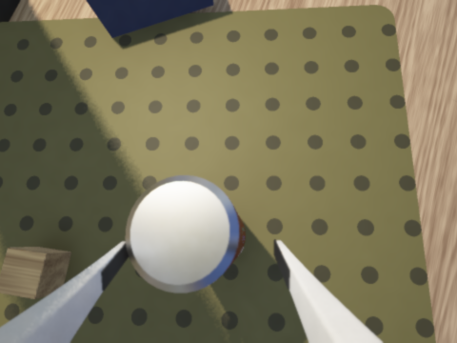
Prompt: If I want the fingers aimed exactly at the can, how do I shift them without going forward?
Response: 0.7 cm left / 1.1 cm up

Prompt: Still short of the cube seen at [32, 272] after the jaws advance 5 cm straight ahead? Yes or no?
Response: yes

Prompt: if the hand moves 7 cm straight ahead, does it still fall short of the spot at pixel [452, 230]
Yes or no?
Response: yes

Prompt: how much do we translate the arm in the plane perpendicular to the gripper's axis to target the cube seen at [32, 272]
Response: 14.0 cm left / 5.5 cm down

Prompt: Sideways, where's the spot at pixel [452, 230] compared to the fingertips?
Response: 20.4 cm right

